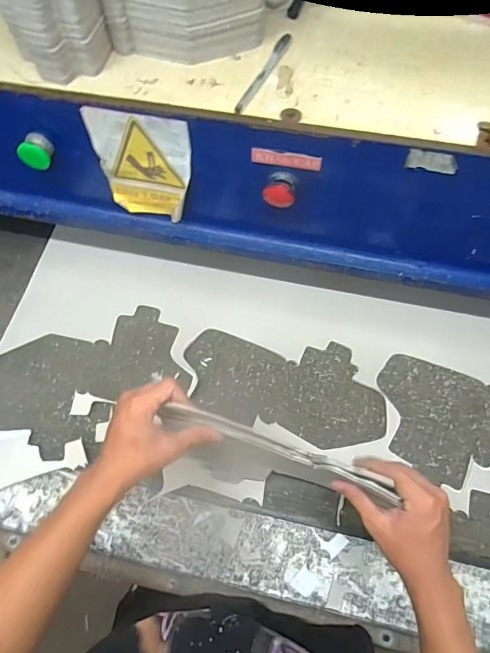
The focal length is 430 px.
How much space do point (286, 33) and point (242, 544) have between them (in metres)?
0.666

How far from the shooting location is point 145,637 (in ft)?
1.311

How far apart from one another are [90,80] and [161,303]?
0.334 m

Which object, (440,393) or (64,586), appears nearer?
(64,586)

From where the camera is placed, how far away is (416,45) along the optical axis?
0.530 metres

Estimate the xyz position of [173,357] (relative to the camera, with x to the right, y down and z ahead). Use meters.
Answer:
(-0.113, 0.049, 0.684)

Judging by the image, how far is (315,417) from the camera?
2.115 feet

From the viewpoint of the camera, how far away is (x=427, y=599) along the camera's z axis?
0.408m

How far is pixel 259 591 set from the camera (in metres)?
0.575

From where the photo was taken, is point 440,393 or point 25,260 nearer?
point 440,393

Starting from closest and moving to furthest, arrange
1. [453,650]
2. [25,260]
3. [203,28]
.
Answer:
[453,650]
[203,28]
[25,260]

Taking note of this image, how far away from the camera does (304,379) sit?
670 millimetres

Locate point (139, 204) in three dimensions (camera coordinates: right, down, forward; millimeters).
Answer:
(-152, -176, 621)

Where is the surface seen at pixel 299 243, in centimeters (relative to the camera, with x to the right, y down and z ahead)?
(8.0, -12.1, 63.1)

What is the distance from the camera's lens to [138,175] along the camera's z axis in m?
0.574

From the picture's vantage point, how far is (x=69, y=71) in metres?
0.499

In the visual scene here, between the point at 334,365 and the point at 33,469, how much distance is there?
1.564ft

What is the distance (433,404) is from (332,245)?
283 millimetres

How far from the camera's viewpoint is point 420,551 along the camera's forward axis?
412 mm

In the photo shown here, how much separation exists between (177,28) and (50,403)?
53.8cm

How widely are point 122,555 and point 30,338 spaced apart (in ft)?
1.198

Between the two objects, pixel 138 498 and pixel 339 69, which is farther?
pixel 138 498

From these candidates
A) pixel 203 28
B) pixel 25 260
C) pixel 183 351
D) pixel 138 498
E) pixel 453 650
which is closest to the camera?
pixel 453 650
